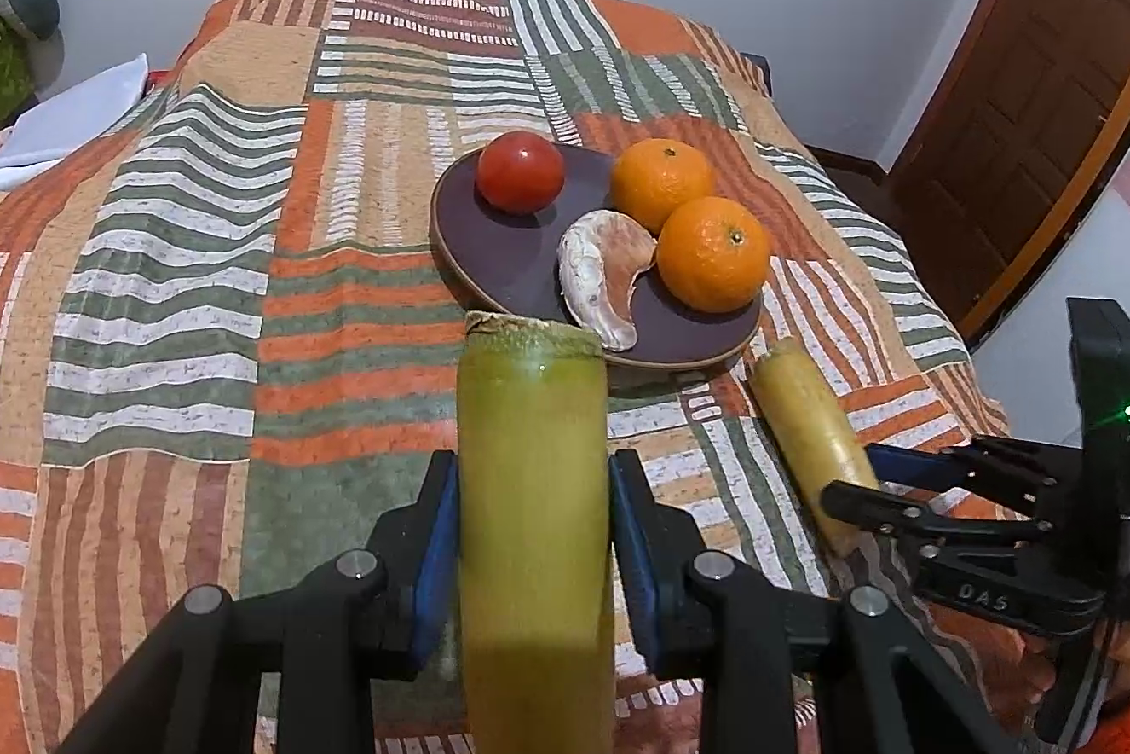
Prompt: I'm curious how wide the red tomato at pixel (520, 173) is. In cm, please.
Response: About 4.9 cm.

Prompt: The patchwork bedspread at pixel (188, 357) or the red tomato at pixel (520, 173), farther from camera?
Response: The red tomato is the more distant one.

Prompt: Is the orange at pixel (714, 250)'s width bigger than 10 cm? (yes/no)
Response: No.

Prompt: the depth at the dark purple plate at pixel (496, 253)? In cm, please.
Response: Approximately 26.8 cm.

